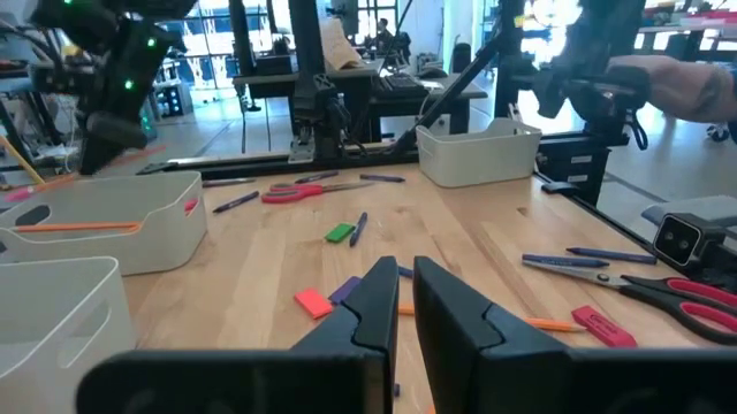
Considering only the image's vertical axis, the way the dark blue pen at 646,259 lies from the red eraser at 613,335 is up.
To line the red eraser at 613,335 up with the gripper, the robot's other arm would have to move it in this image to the left.
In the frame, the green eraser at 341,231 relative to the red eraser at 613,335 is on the left.
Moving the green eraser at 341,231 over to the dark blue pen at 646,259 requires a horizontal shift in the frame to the right.
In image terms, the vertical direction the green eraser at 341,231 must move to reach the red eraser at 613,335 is down.
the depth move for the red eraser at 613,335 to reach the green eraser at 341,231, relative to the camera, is farther
